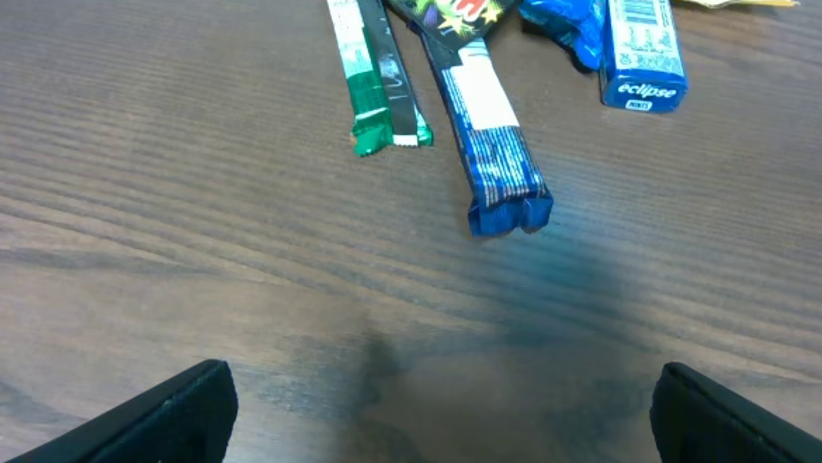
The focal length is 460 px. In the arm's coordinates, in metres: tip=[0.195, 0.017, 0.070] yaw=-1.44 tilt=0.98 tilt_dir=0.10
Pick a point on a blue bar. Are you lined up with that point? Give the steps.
Blue bar: pixel (489, 161)
Going straight down, the gripper lands at: (424, 428)
Error right in the image ≈ 0.024 m
Error up in the image ≈ 0.106 m
Image right, in the arm's axes = (cos(yaw), sin(yaw)) = (cos(-1.44), sin(-1.44)) = (0.130, -0.991)
Image up, in the arm's axes = (-sin(yaw), cos(yaw)) = (0.991, 0.130)
Move = error right × image right + error up × image up = 0.024 × (0.130, -0.991) + 0.106 × (0.991, 0.130) = (0.108, -0.010) m
Target = tip + move = (0.195, 0.017) + (0.108, -0.010) = (0.303, 0.007) m
Length of the move = √(0.108² + (-0.010)²) = 0.108 m
Lined up (within 0.02 m)? 0.108 ≥ 0.02, so no
